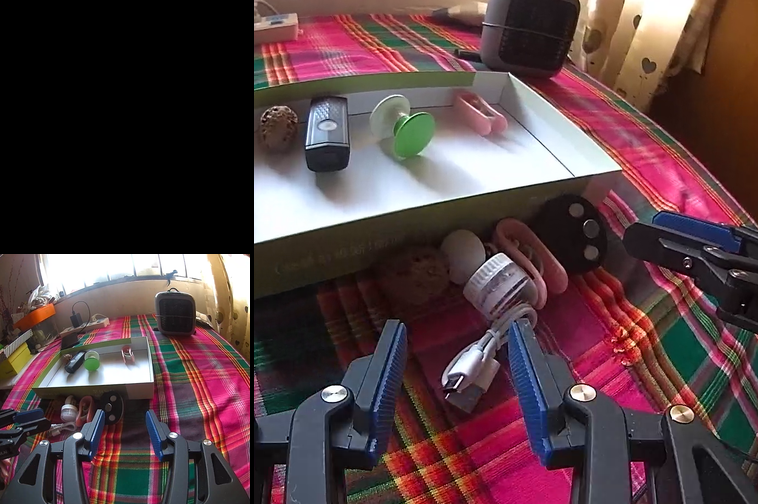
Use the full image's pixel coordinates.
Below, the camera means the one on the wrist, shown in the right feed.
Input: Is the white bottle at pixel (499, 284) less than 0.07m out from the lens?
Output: no
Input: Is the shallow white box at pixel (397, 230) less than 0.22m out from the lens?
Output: yes
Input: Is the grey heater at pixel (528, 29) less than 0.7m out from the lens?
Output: yes
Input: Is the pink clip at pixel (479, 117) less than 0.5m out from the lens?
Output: yes
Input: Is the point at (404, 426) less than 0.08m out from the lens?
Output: no
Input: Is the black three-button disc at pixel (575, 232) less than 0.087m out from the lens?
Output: no
